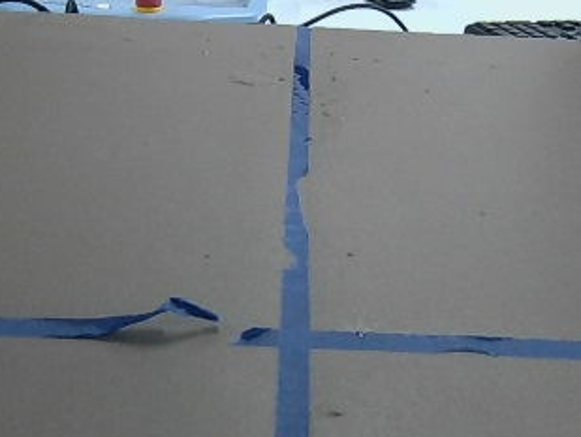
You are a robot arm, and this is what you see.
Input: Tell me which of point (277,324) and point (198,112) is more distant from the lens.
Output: point (198,112)
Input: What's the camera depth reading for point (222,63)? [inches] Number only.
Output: 21.8
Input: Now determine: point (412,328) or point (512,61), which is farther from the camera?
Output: point (512,61)
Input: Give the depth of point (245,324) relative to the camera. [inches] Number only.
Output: 11.5
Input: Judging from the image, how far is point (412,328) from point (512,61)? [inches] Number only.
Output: 13.7
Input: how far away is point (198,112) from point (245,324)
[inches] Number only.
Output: 8.1
